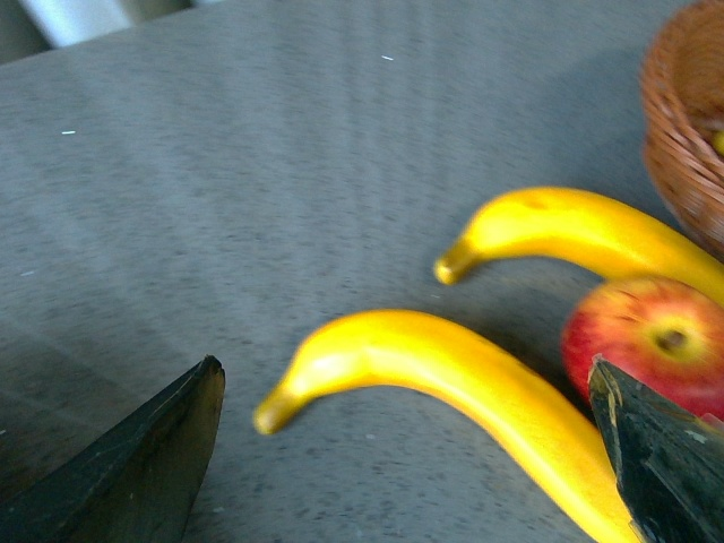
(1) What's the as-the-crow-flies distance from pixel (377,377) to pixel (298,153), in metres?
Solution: about 0.189 m
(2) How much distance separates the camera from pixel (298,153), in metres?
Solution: about 0.334 m
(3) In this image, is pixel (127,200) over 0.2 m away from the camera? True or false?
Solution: true
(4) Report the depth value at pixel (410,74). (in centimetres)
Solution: about 37.8 cm
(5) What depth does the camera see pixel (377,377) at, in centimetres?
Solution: about 22.1 cm
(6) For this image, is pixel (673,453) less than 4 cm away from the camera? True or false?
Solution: false
